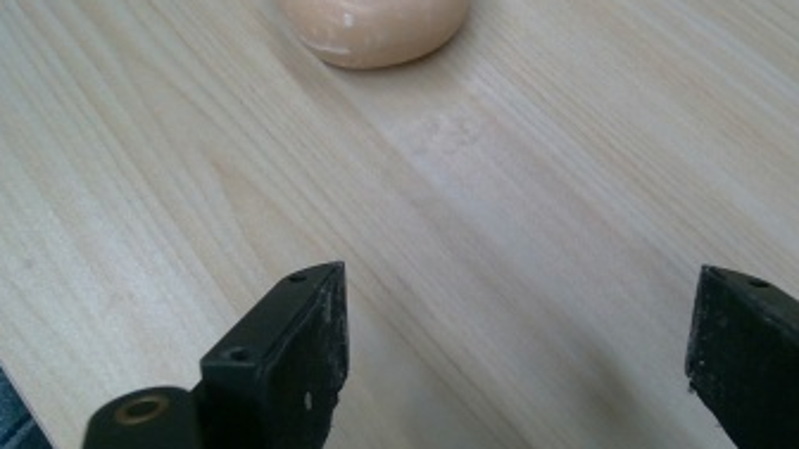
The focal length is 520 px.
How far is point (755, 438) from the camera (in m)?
0.078
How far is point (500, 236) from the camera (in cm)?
13.6
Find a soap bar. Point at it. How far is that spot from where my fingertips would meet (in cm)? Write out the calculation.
Where the fingertips would meet: at (508, 286), depth ≈ 11.2 cm
Soap bar: at (372, 17), depth ≈ 13.1 cm
Forward = object depth - fingertip depth = 13.1 - 11.2 = 1.9 cm
Right of the fingertips ≈ -3.3 cm
Down from the fingertips ≈ -6.7 cm
Total distance = sqrt(forward^2 + right^2 + down^2) = sqrt(1.9^2 + (-3.3)^2 + (-6.7)^2) = 7.7 cm
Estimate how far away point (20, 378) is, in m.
0.123
